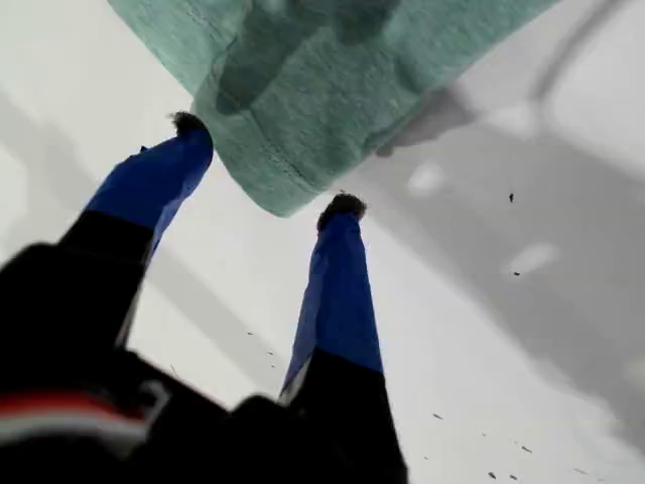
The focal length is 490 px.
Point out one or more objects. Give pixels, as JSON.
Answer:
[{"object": "t-shirt", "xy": [334, 92]}]

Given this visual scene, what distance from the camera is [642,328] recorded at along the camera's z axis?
145 millimetres

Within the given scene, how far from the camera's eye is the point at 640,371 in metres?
0.153

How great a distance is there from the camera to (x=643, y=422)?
0.535ft
